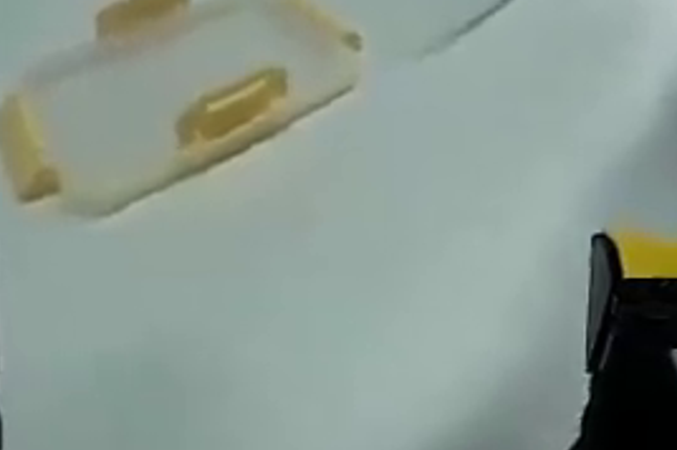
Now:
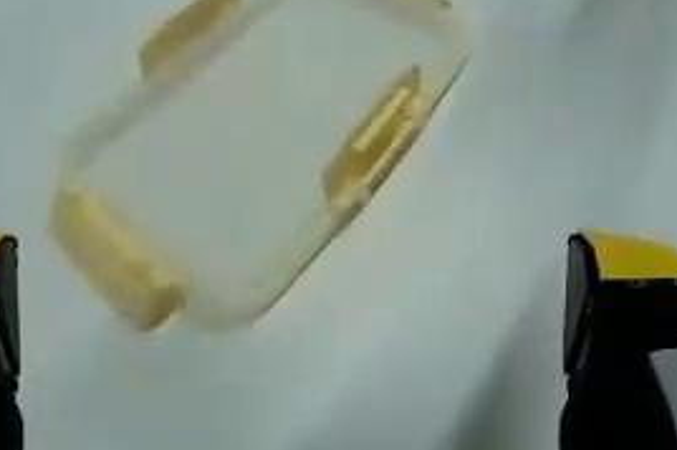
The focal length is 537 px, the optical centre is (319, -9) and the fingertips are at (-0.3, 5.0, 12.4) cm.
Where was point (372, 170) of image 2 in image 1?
[226, 136]
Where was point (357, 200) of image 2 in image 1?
[210, 158]
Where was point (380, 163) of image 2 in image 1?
[235, 133]
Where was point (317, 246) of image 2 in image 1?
[167, 180]
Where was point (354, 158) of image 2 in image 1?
[206, 117]
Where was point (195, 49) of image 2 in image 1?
[146, 30]
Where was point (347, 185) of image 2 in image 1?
[199, 140]
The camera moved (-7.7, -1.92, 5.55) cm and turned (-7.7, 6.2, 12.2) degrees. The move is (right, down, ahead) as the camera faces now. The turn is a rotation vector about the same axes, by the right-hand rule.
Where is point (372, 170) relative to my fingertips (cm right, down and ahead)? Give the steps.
In image 1: (226, 136)
Lens distortion: small
Without the rotation = (226, 136) rotated by (7.7, -6.2, -12.2) degrees = (194, 86)
Disparity in x = 194 − 372 = -178 px
Pixels from centre = 194 − 319 = -125 px
Depth = (focal length × move right − pixels from centre × move ahead) ÷ disparity = (537 × (-7.7) − (-125) × 5.55) ÷ (-178) = (-4134.9 − (-693.75)) ÷ (-178) = -3441.15 ÷ (-178) = 19.3 cm
Right of the camera ≈ 2.0 cm
Down from the camera ≈ 6.7 cm
From the fingertips = (right, down, depth) − fingertips = (2.0, 6.7, 19.3) − (-0.3, 5.0, 12.4) = (2.3, 1.7, 6.9) cm
Would closing now pinch that exact spot? no
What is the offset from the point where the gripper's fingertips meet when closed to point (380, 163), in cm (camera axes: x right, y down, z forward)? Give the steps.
In image 1: (235, 133)
Lens distortion: small
Without the rotation = (235, 133) rotated by (7.7, -6.2, -12.2) degrees = (202, 81)
Disparity in x = 202 − 380 = -178 px
Pixels from centre = 202 − 319 = -117 px
Depth = (focal length × move right − pixels from centre × move ahead) ÷ disparity = (537 × (-7.7) − (-117) × 5.55) ÷ (-178) = (-4134.9 − (-649.35)) ÷ (-178) = -3485.55 ÷ (-178) = 19.6 cm
Right of the camera ≈ 2.3 cm
Down from the camera ≈ 6.5 cm
From the fingertips = (right, down, depth) − fingertips = (2.3, 6.5, 19.6) − (-0.3, 5.0, 12.4) = (2.6, 1.5, 7.2) cm
Would closing now pinch that exact spot? no
